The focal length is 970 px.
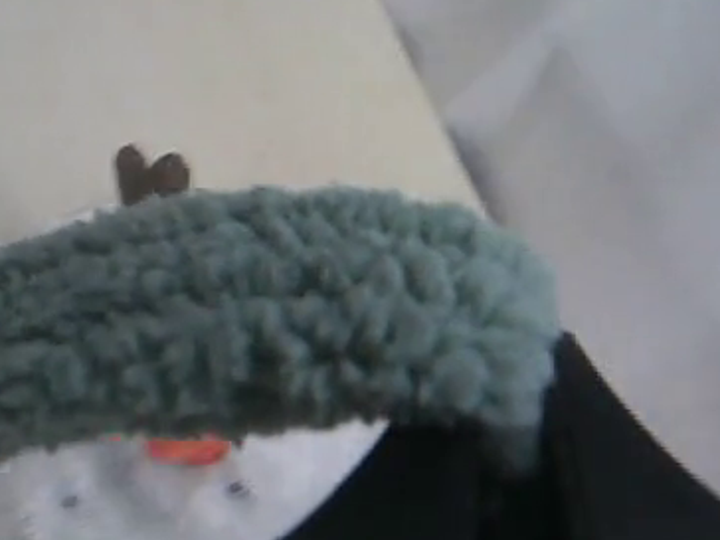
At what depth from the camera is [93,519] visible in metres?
0.353

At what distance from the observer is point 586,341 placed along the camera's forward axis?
67.8 cm

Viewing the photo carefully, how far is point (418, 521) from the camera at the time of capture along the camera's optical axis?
0.253ft

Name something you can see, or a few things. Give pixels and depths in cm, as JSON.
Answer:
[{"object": "scarf", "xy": [212, 321], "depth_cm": 9.5}]

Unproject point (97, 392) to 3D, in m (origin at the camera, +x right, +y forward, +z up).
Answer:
(-0.024, 0.094, -0.011)

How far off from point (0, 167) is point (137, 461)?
0.231 meters

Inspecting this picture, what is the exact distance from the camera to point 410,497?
8.1cm

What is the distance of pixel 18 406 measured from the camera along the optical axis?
0.095 meters

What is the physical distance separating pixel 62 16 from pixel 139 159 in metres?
0.207

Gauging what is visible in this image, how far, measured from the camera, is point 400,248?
0.329 ft

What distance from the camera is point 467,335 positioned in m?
0.096

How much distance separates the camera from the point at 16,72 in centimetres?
54.0

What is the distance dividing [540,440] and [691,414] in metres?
0.579

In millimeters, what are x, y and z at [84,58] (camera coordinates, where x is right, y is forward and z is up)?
(-155, 567, 121)

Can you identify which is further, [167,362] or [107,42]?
[107,42]

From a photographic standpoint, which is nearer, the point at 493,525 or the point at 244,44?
the point at 493,525

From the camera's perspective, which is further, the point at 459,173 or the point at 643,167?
the point at 459,173

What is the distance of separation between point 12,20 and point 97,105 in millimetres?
63
